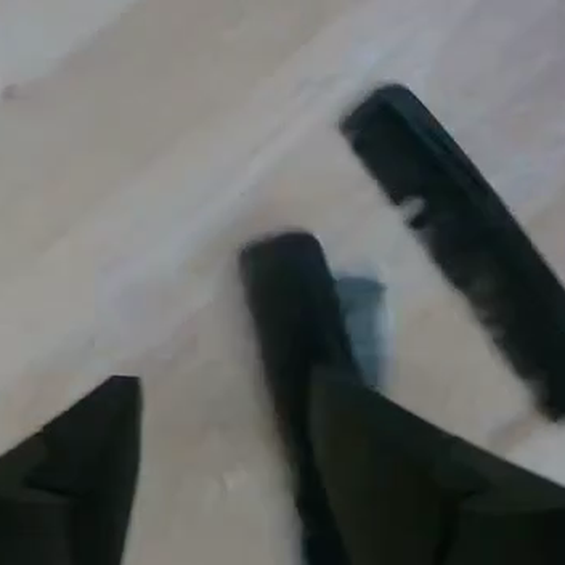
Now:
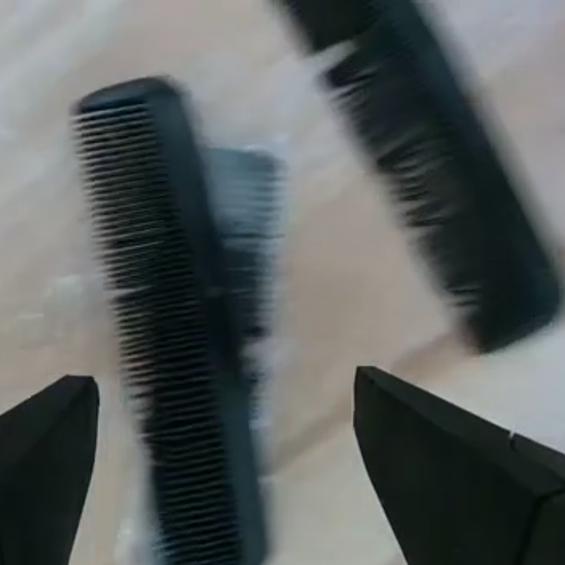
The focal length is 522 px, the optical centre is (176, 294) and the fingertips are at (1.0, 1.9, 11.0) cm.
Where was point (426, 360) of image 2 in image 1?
[513, 429]
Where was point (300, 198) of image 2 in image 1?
[403, 311]
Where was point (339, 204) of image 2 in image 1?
[433, 317]
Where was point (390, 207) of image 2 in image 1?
[468, 315]
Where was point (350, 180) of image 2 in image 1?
[438, 299]
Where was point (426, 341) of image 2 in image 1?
[510, 415]
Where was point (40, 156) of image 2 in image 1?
[207, 289]
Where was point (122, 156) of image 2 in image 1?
[272, 283]
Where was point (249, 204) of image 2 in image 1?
[366, 317]
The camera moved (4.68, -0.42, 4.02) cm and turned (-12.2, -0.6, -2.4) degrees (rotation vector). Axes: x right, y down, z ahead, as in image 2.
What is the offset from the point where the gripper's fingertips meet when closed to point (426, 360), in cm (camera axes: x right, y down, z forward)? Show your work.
Same point in image 1: (513, 429)
Lens distortion: small
Without the rotation = (513, 429) rotated by (12.2, 0.6, 2.4) degrees = (506, 329)
Disparity in x = 506 - 426 = 80 px
Pixels from centre = 506 - 176 = 330 px
Depth = (focal length * move right - pixels from centre * move ahead) / disparity = (522 * 4.68 - 330 * 4.02) / 80 = (2442.96 - 1326.6) / 80 = 1116.36 / 80 = 14.0 cm
Right of the camera = (x - centre x) * depth / focal length = (426 - 176) * 14.0 / 522 = 6.7 cm
Down from the camera = (y - centre y) * depth / focal length = (360 - 294) * 14.0 / 522 = 1.8 cm
Offset = (right, down, depth) - fingertips = (6.7, 1.8, 14.0) - (1.0, 1.9, 11.0) = (5.7, -0.1, 3.0) cm
Would closing now pinch that exact spot? no
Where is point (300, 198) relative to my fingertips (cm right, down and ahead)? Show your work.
Same point in image 1: (403, 311)
Lens distortion: small
Without the rotation = (403, 311) rotated by (12.2, 0.6, 2.4) degrees = (414, 209)
Disparity in x = 414 - 300 = 114 px
Pixels from centre = 414 - 176 = 238 px
Depth = (focal length * move right - pixels from centre * move ahead) / disparity = (522 * 4.68 - 238 * 4.02) / 114 = (2442.96 - 956.76) / 114 = 1486.2 / 114 = 13.0 cm
Right of the camera = (x - centre x) * depth / focal length = (300 - 176) * 13.0 / 522 = 3.1 cm
Down from the camera = (y - centre y) * depth / focal length = (198 - 294) * 13.0 / 522 = -2.4 cm
Offset = (right, down, depth) - fingertips = (3.1, -2.4, 13.0) - (1.0, 1.9, 11.0) = (2.1, -4.3, 2.0) cm
Would closing now pinch that exact spot? no
